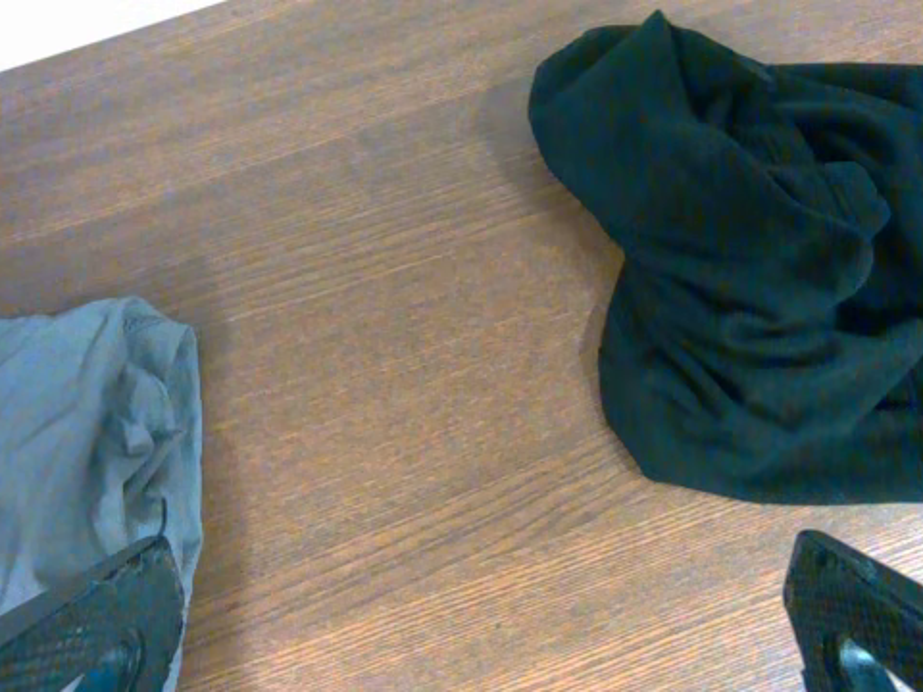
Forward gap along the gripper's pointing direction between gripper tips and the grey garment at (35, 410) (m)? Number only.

0.185

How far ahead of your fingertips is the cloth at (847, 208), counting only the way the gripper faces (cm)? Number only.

21.2

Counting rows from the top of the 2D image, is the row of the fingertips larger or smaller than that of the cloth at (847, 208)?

larger

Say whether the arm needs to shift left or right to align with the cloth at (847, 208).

right

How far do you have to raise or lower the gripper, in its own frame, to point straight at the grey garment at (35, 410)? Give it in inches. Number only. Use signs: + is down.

3.4

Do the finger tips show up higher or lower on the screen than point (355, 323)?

lower

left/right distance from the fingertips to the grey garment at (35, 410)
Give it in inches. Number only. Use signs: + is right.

-8.6

